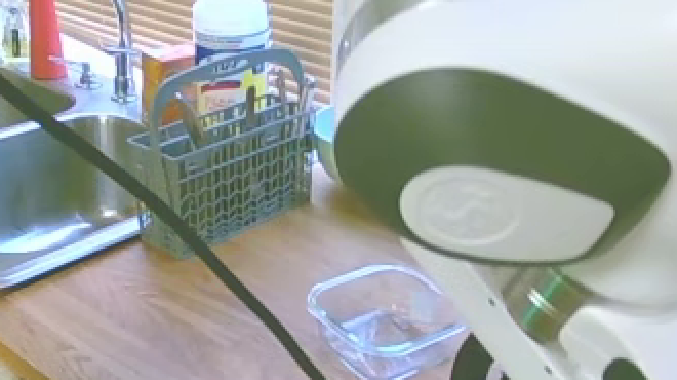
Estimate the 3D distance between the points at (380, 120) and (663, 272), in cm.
13.2
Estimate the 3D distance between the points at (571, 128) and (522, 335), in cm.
18.4
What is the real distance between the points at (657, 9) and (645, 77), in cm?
2.0
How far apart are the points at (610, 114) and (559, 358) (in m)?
0.177
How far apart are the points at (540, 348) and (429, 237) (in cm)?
14.9
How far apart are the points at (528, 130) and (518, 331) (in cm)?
18.8
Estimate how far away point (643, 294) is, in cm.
31.3
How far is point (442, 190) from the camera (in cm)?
26.2
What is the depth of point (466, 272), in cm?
42.7
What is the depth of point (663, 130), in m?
0.250
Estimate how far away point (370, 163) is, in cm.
26.7
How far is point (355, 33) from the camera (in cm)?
28.5
